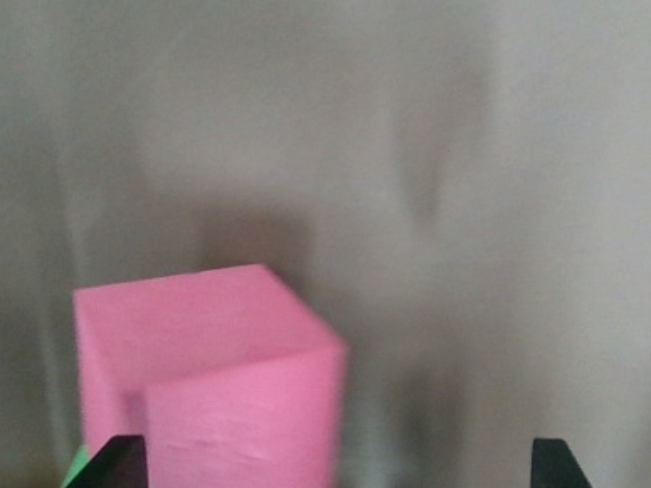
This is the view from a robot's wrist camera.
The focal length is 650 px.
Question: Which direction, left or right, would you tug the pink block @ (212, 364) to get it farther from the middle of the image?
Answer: Left

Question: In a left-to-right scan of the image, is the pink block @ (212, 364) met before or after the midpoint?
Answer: Before

